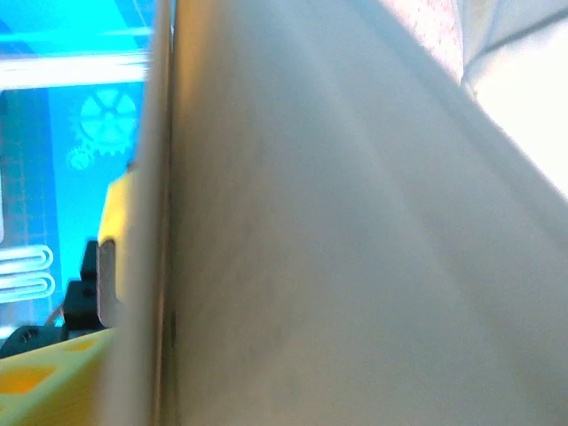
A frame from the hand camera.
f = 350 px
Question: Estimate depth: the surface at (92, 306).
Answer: 167 mm

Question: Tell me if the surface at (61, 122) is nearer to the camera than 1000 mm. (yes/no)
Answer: Yes

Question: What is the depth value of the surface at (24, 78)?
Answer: 671 mm

